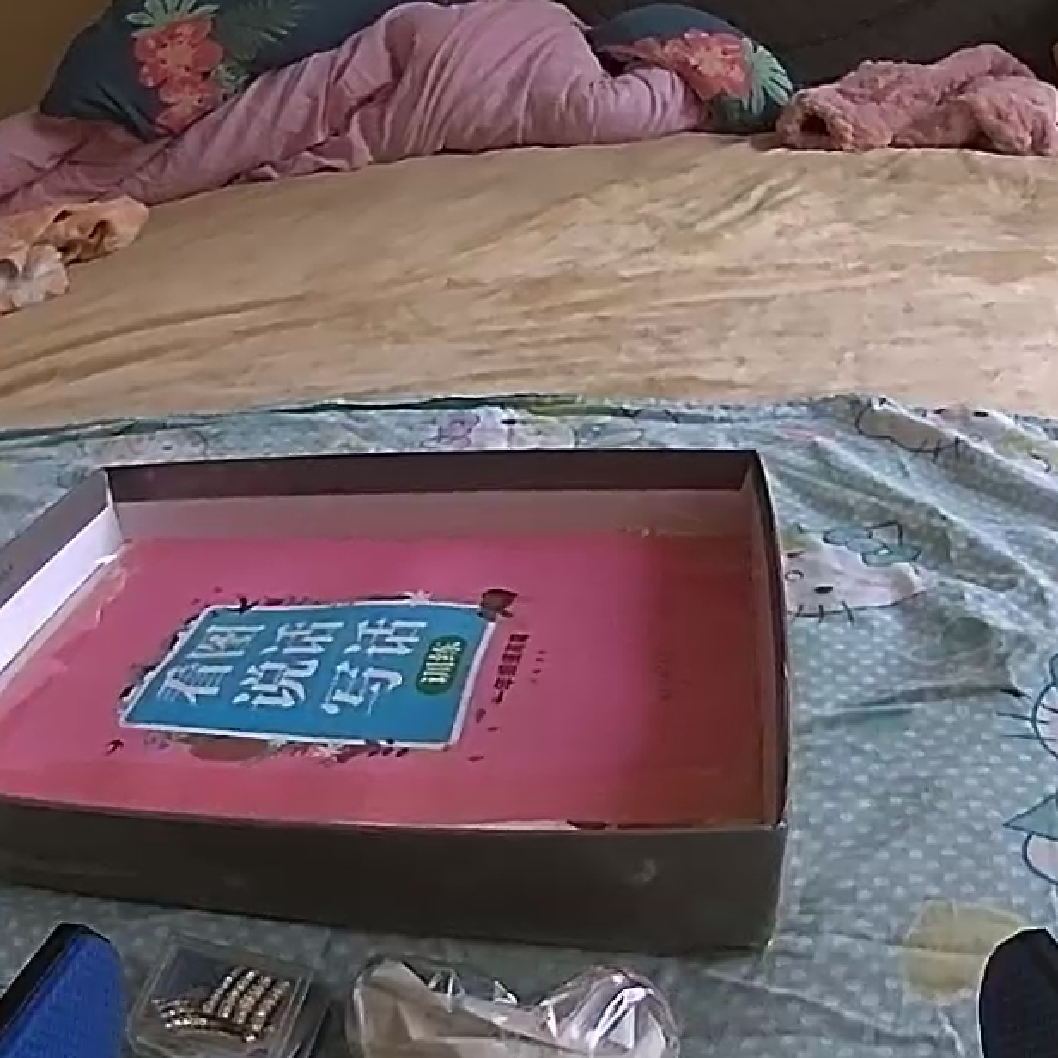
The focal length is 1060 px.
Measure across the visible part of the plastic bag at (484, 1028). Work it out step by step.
True size ≈ 7.5 cm
Edge pixels: (351, 1033), (677, 1021)
Size in the image = √((677 − 351)² + (1033 − 1021)²) = 326 px
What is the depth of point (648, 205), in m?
1.030
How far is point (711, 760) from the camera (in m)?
0.311
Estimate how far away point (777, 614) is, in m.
0.315
